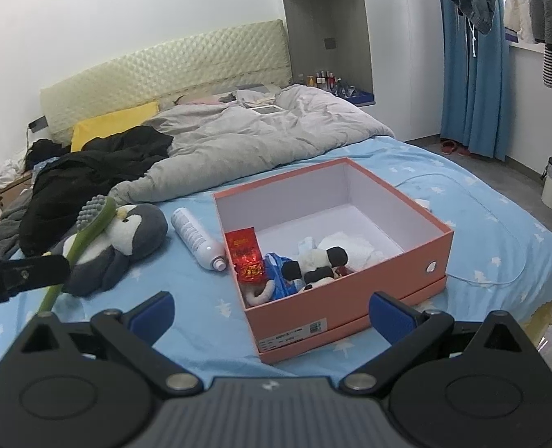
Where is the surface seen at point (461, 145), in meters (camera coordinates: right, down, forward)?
(1.564, -0.657, 2.162)

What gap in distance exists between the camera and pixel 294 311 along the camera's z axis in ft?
1.15

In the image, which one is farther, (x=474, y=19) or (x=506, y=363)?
(x=474, y=19)

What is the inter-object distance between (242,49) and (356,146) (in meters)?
1.40

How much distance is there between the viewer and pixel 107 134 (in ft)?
5.38

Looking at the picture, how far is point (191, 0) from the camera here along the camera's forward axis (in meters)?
1.65

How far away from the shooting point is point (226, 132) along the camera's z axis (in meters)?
1.09

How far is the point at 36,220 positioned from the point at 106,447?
3.063 feet

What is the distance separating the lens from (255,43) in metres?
1.87

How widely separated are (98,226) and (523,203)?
2.16m

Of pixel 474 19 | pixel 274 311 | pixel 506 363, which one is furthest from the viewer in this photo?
pixel 474 19

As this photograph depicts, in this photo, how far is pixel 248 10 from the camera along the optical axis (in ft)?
5.87

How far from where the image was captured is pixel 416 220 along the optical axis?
0.46 m

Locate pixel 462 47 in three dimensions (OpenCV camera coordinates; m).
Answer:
(1.410, -1.327, 1.693)

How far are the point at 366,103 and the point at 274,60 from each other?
72.2 cm

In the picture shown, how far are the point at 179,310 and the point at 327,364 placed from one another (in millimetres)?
277

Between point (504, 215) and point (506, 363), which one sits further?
point (504, 215)

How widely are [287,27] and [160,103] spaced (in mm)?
1060

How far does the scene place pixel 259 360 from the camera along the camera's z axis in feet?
1.32

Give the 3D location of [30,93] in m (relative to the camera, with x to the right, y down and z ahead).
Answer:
(-1.832, -0.977, 1.555)

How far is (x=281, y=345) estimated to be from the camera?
377 millimetres

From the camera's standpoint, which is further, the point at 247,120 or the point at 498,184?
the point at 498,184

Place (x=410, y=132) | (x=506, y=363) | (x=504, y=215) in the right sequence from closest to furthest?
(x=506, y=363), (x=504, y=215), (x=410, y=132)
